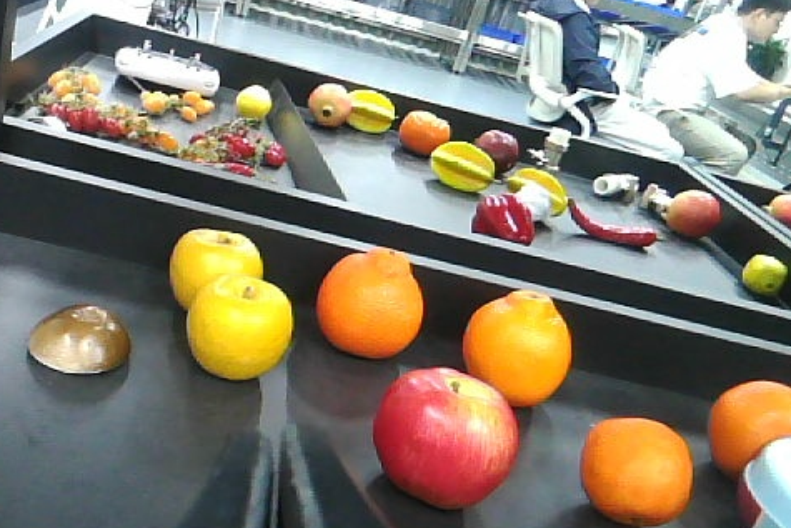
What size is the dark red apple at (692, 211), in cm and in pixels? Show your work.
True size ≈ 7.6 cm
Endpoints: (692, 190), (692, 237)
Apparent size = 237 - 190 = 47 px
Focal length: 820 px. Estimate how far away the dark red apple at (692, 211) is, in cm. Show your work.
Depth = focal length * true size / apparent size = 820 * 7.6 / 47 = 132.6 cm
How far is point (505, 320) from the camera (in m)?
0.701
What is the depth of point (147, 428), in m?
0.560
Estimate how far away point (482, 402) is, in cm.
54.5
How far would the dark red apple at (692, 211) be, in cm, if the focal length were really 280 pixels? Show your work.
Depth = focal length * true size / apparent size = 280 * 7.6 / 47 = 45.3 cm
